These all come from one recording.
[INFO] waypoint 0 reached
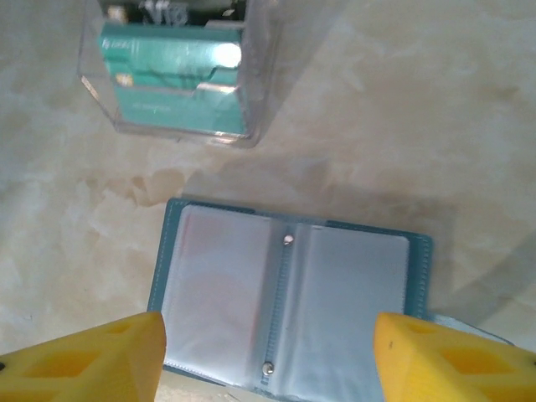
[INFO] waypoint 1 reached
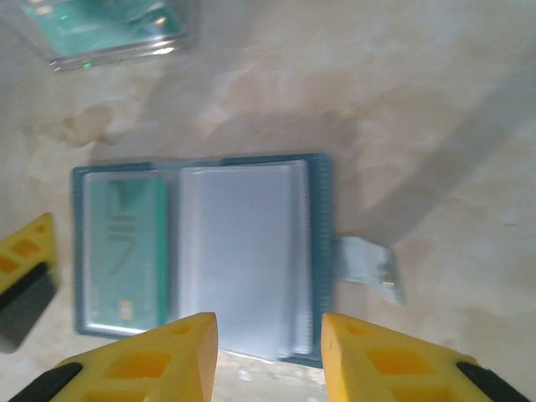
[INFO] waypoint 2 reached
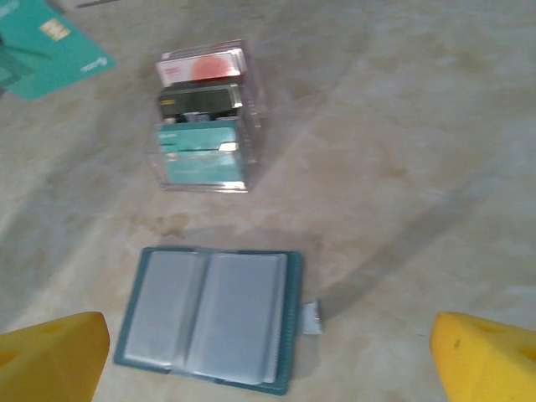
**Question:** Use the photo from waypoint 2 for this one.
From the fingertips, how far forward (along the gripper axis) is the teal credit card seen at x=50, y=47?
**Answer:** around 11.2 centimetres

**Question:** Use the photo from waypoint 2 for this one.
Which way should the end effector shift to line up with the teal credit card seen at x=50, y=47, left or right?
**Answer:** left

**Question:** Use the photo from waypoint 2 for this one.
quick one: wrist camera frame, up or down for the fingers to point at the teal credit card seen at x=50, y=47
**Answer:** up

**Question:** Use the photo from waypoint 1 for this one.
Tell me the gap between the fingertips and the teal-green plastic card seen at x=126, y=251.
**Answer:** around 12.5 centimetres

